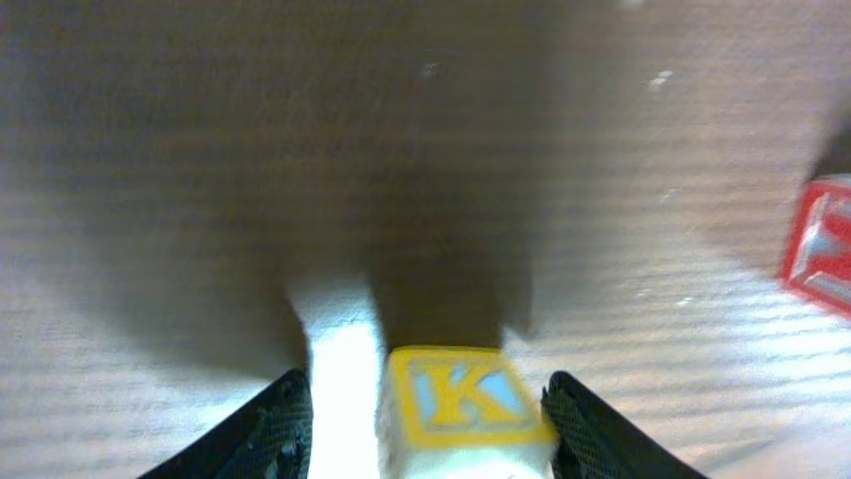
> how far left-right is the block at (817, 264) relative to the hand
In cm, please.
Right by 9.8 centimetres
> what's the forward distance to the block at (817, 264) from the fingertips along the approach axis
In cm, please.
2.3 centimetres
